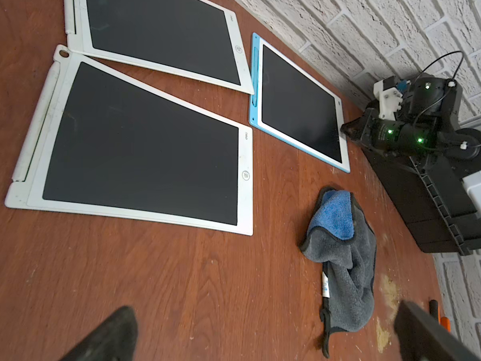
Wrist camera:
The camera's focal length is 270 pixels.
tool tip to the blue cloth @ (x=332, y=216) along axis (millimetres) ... 298
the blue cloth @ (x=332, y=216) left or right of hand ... right
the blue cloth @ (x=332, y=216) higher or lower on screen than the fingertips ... higher
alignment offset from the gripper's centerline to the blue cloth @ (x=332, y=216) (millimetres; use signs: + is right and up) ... 106, -194
